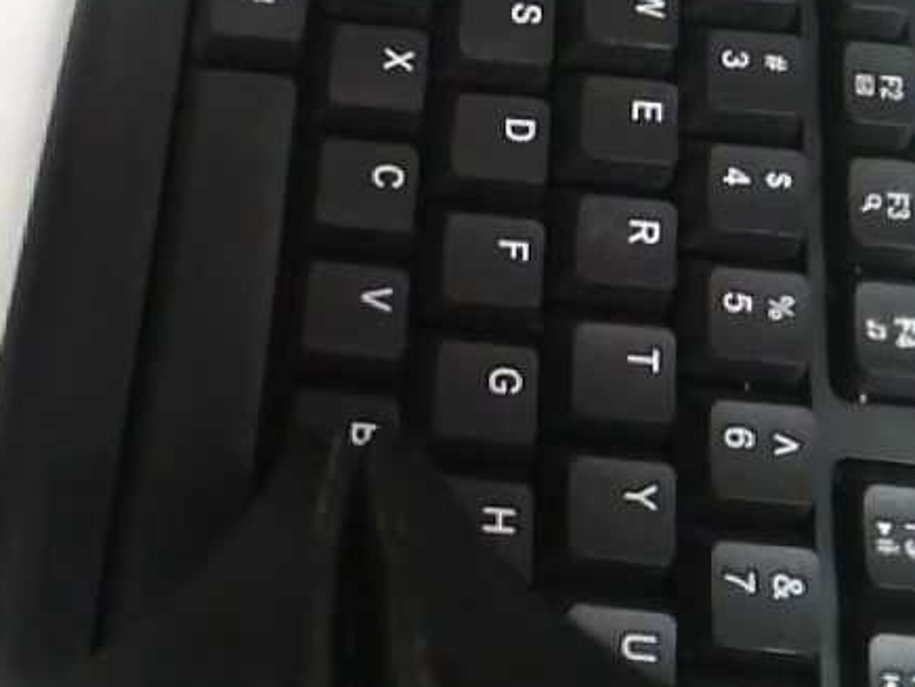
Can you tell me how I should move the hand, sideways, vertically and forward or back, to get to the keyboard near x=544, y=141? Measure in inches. right: 1.2 inches, up: 1.5 inches, forward: 2.0 inches
